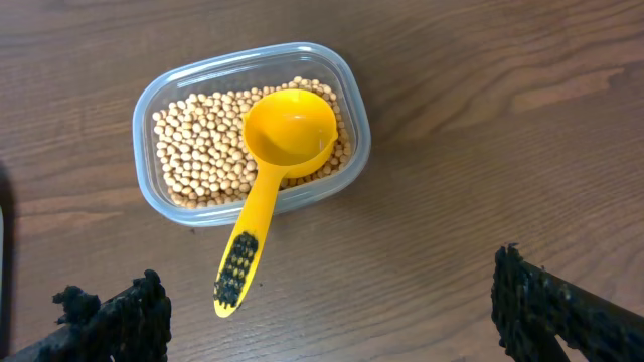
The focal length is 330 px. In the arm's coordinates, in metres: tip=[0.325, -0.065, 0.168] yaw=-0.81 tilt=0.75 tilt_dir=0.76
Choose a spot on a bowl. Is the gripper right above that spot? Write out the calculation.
Bowl: pixel (260, 66)
Going straight down, the gripper lands at: (319, 292)
Error right in the picture ≈ -0.045 m
Error up in the picture ≈ 0.162 m
Picture right, in the arm's axes = (cos(yaw), sin(yaw)) = (cos(-0.81), sin(-0.81)) = (0.689, -0.724)
Picture up, in the arm's axes = (-sin(yaw), cos(yaw)) = (0.724, 0.689)
Move = error right * picture right + error up * picture up = -0.045 * (0.689, -0.724) + 0.162 * (0.724, 0.689) = (0.086, 0.144) m
Goal = tip + move = (0.325, -0.065) + (0.086, 0.144) = (0.411, 0.079) m
Length of the move = sqrt(0.086^2 + 0.144^2) = 0.168 m
Lined up (within 0.02 m)? 0.168 >= 0.02, so no
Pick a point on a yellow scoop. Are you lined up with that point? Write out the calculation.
Yellow scoop: pixel (289, 122)
Going straight down, the gripper lands at: (319, 292)
Error right in the picture ≈ -0.022 m
Error up in the picture ≈ 0.122 m
Picture right, in the arm's axes = (cos(yaw), sin(yaw)) = (cos(-0.81), sin(-0.81)) = (0.689, -0.724)
Picture up, in the arm's axes = (-sin(yaw), cos(yaw)) = (0.724, 0.689)
Move = error right * picture right + error up * picture up = -0.022 * (0.689, -0.724) + 0.122 * (0.724, 0.689) = (0.073, 0.100) m
Goal = tip + move = (0.325, -0.065) + (0.073, 0.100) = (0.398, 0.035) m
Length of the move = sqrt(0.073^2 + 0.100^2) = 0.124 m
Lined up (within 0.02 m)? 0.124 >= 0.02, so no
